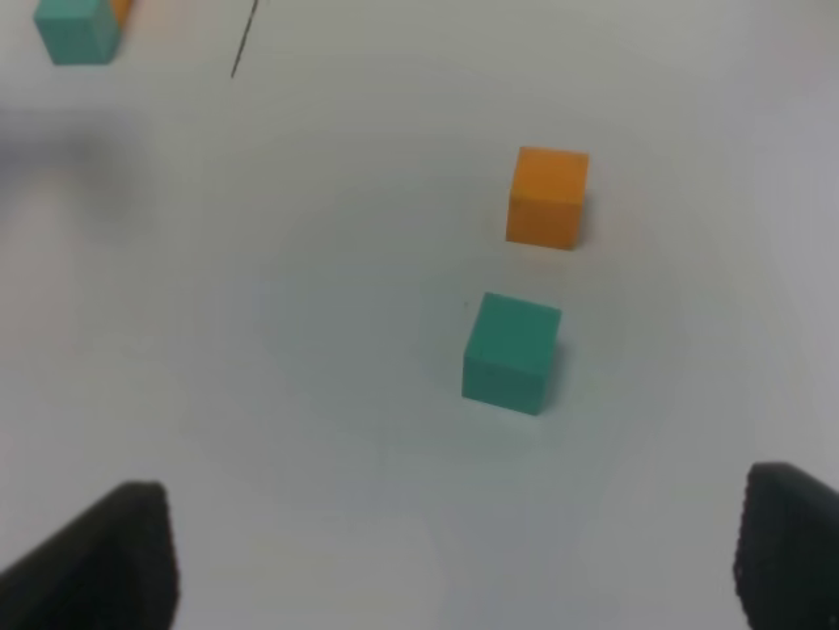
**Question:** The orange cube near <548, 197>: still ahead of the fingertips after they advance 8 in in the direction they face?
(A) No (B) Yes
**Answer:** (B)

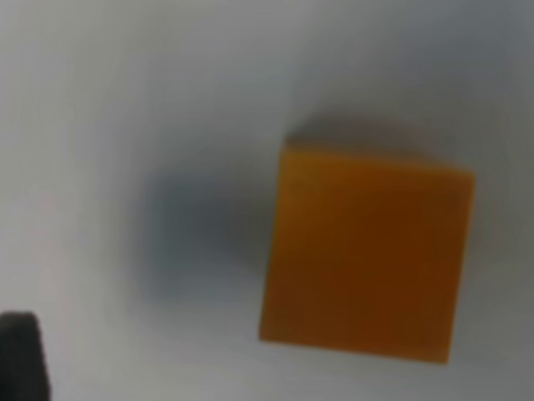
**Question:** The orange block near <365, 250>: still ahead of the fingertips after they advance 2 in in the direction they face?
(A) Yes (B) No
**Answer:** (B)

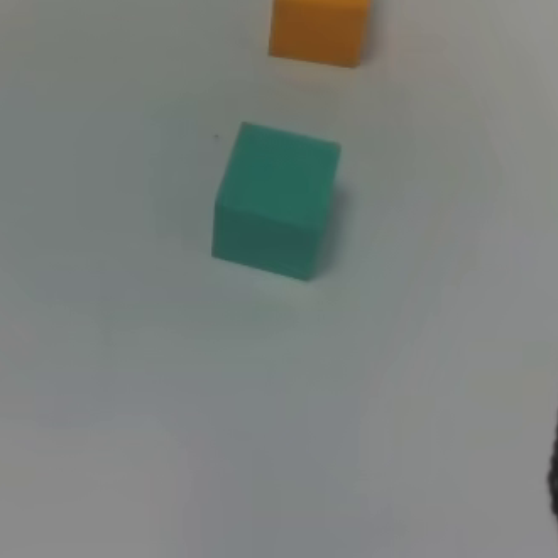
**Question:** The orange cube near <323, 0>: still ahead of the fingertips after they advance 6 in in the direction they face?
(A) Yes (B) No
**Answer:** (A)

